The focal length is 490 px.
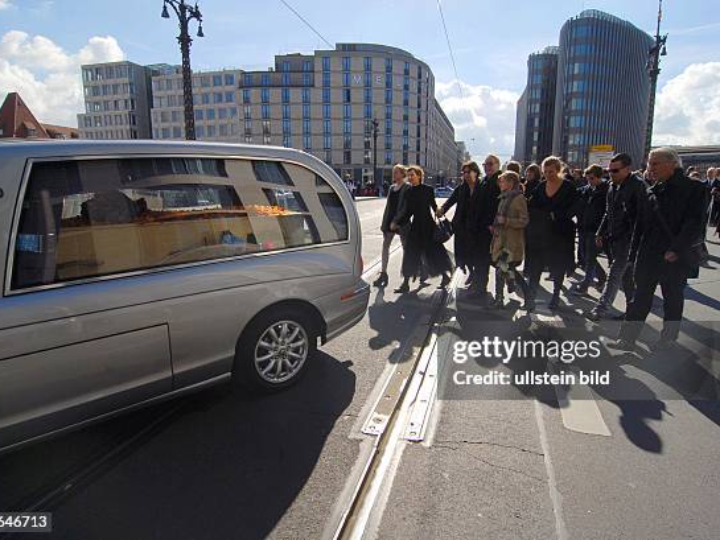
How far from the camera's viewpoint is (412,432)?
3.21 m

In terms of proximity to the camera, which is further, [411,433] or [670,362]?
[670,362]

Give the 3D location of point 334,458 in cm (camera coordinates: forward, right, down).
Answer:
(287, -15, 111)

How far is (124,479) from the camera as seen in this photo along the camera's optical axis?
8.70 ft

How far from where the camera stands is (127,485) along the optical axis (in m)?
2.61

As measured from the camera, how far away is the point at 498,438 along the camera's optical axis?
313 cm

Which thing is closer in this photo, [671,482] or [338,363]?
[671,482]

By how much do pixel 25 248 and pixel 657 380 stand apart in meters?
4.55

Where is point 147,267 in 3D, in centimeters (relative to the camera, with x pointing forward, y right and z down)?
(292, -127, -2)

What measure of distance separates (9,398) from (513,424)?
294 cm

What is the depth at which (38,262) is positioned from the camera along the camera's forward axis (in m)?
2.56

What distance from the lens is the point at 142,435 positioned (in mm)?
3123

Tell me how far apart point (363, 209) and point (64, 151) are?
26165 millimetres

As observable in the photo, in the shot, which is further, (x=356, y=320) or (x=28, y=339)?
(x=356, y=320)

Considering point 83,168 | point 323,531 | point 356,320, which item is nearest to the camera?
point 323,531

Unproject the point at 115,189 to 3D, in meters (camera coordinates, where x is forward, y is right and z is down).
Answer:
(2.88, -1.43, -0.47)

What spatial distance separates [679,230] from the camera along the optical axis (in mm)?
4332

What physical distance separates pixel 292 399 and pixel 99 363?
139 centimetres

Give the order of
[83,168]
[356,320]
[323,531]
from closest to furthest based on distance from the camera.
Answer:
1. [323,531]
2. [83,168]
3. [356,320]

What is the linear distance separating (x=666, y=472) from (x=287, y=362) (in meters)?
2.53

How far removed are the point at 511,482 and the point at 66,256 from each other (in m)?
2.70

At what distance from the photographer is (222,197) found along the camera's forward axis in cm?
335

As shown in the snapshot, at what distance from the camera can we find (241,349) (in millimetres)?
3434
